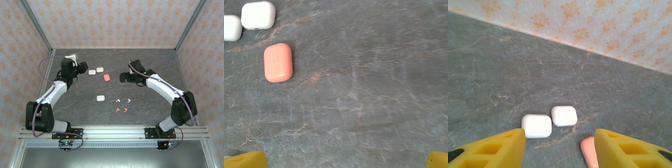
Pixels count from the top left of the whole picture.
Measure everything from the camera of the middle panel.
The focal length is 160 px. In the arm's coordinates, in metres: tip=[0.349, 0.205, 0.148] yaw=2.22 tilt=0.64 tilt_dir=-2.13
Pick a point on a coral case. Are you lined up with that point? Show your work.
Coral case: pixel (278, 62)
Spot straight below the gripper: (370, 136)
Error right in the image ≈ -0.133 m
Error up in the image ≈ 0.107 m
Image right, in the arm's axes = (cos(yaw), sin(yaw)) = (cos(2.22), sin(2.22)) = (-0.605, 0.797)
Image up, in the arm's axes = (-sin(yaw), cos(yaw)) = (-0.797, -0.605)
Move = error right * image right + error up * image up = -0.133 * (-0.605, 0.797) + 0.107 * (-0.797, -0.605) = (-0.005, -0.171) m
New position = tip + move = (0.349, 0.205) + (-0.005, -0.171) = (0.344, 0.034) m
Length of the move = sqrt((-0.005)^2 + (-0.171)^2) = 0.171 m
Lined up (within 0.02 m)? 0.171 >= 0.02, so no
